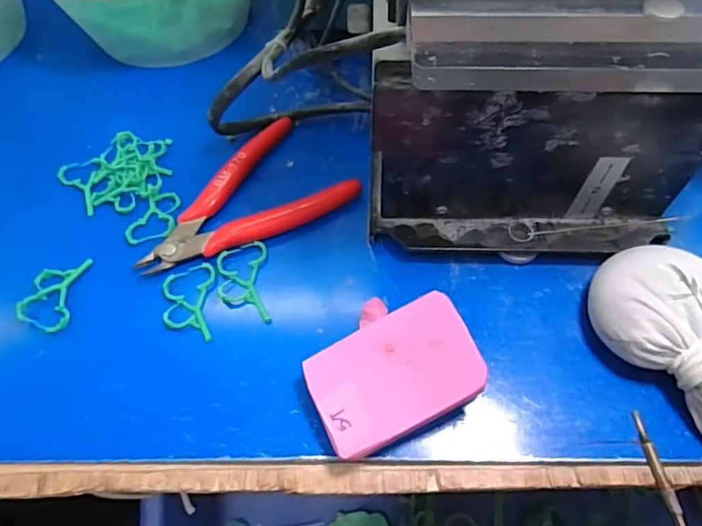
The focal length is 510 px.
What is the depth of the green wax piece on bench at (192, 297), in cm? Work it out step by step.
Edge pixels: (206, 262), (206, 342)
Physical size ≈ 4.0 cm
Size in pixels = 342 - 262 = 80 px
Depth = focal length · physical size / size in pixels = 510 · 4.0 / 80 = 25.5 cm
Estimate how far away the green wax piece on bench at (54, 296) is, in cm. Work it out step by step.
Edge pixels: (86, 259), (56, 333)
Physical size ≈ 4.0 cm
Size in pixels = √((86 - 56)² + (333 - 259)²) = 80 px
Depth = focal length · physical size / size in pixels = 510 · 4.0 / 80 = 25.5 cm
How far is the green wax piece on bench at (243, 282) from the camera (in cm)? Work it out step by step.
Edge pixels: (260, 241), (265, 323)
Physical size ≈ 4.2 cm
Size in pixels = √((265 - 260)² + (323 - 241)²) = 82 px
Depth = focal length · physical size / size in pixels = 510 · 4.2 / 82 = 26.1 cm
